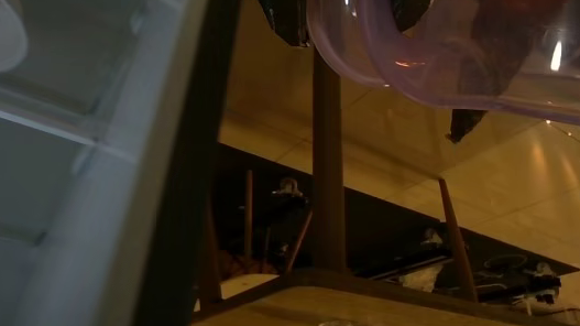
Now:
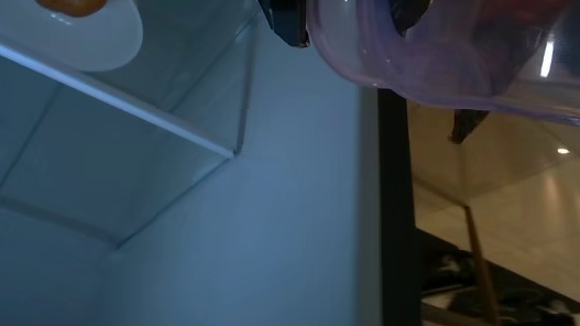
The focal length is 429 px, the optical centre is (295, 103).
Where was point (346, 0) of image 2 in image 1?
moved
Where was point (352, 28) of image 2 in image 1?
moved
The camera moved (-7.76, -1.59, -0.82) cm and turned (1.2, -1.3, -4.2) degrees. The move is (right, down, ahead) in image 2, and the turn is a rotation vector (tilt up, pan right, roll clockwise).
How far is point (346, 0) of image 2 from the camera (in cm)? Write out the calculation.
In image 1: it moved, so can't triangulate
Depth: about 8.5 cm
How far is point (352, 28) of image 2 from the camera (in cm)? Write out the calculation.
In image 1: it moved, so can't triangulate
Depth: about 9.0 cm
